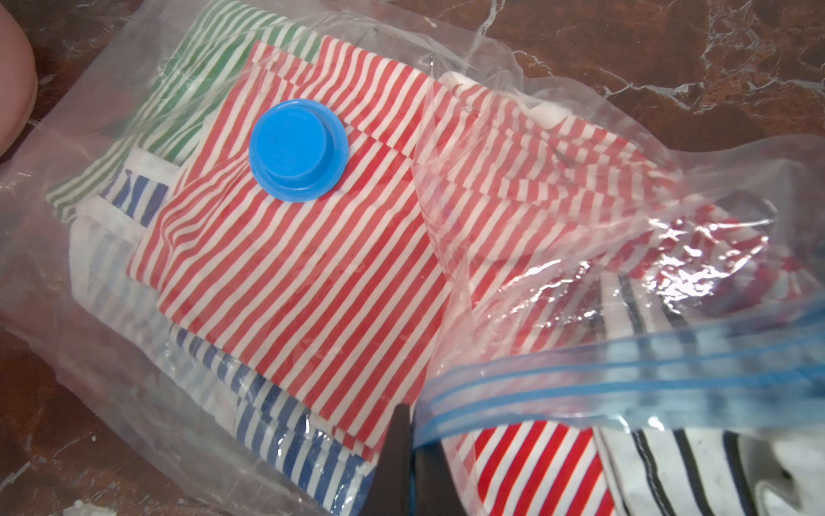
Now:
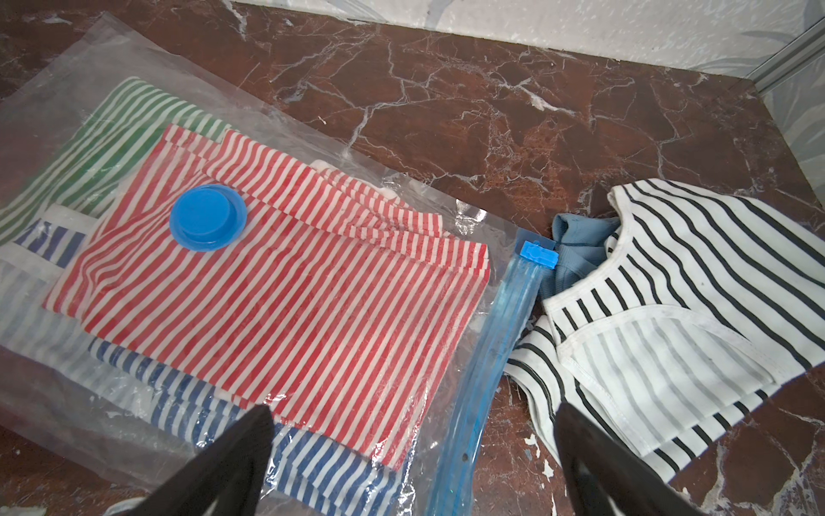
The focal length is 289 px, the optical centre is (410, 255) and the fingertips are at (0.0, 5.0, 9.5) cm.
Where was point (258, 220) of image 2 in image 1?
[365, 164]
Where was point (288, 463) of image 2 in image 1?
out of view
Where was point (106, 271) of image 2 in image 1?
[185, 233]
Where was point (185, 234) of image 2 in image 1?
[271, 176]
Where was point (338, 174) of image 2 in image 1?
[477, 91]
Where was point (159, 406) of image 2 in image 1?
[245, 420]
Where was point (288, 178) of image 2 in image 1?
[406, 101]
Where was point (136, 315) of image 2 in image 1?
[217, 293]
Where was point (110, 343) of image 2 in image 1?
[186, 329]
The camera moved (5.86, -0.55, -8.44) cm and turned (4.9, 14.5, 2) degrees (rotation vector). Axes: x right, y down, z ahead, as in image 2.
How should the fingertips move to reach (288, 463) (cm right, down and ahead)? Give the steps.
Match in image 1: out of view, so can't triangulate
Depth by eye ~ 19.8 cm
Right of the camera ~ -8.4 cm
Down from the camera ~ 13.4 cm
Offset = (right, down, depth) - fingertips = (-8.4, 13.4, 19.8) - (0.0, 5.0, 9.5) = (-8.4, 8.4, 10.3) cm
Between the fingers? no
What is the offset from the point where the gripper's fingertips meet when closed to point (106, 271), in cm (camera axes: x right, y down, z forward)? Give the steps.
Match in image 1: (185, 233)
Lens distortion: small
Corrected for the turn = (185, 233) rotated by (-4.9, -14.5, -2) degrees = (35, 267)
Shift in x = 35 - 106 = -71 px
Pixels from centre = 35 - 410 = -375 px
Depth = (focal length * move right - pixels from centre * move ahead) / shift = (289 * 5.86 - (-375) * (-8.44)) / (-71) = (1693.54 - 3165) / (-71) = -1471.46 / (-71) = 20.7 cm
Right of the camera = (x - centre x) * depth / focal length = (106 - 410) * 20.7 / 289 = -21.8 cm
Down from the camera = (y - centre y) * depth / focal length = (271 - 255) * 20.7 / 289 = 1.1 cm
Offset = (right, down, depth) - fingertips = (-21.8, 1.1, 20.7) - (0.0, 5.0, 9.5) = (-21.8, -3.9, 11.2) cm
Between the fingers? no
